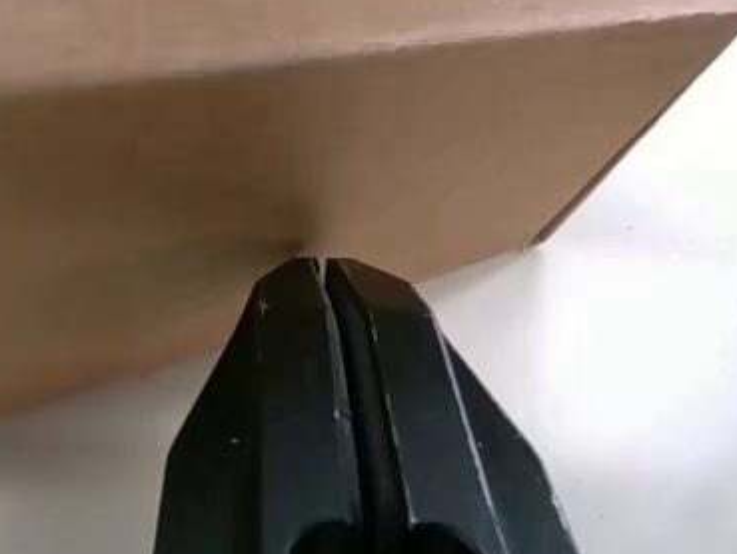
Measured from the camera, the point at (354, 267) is 8.5 centimetres away.
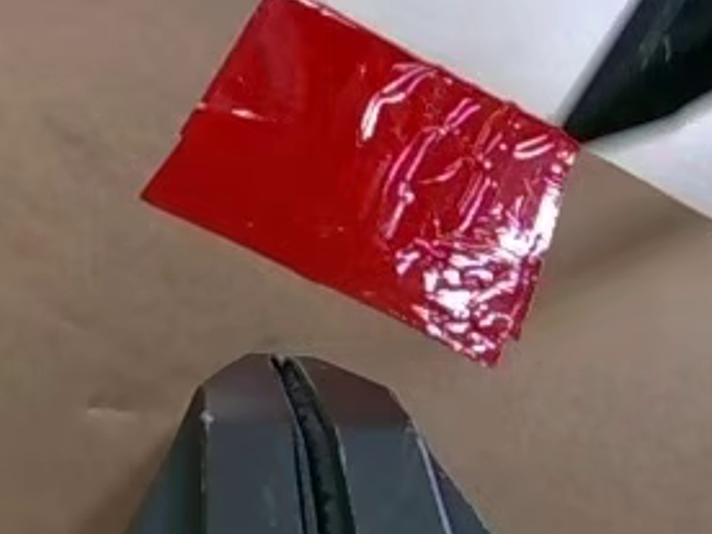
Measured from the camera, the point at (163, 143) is 11.8 centimetres away.
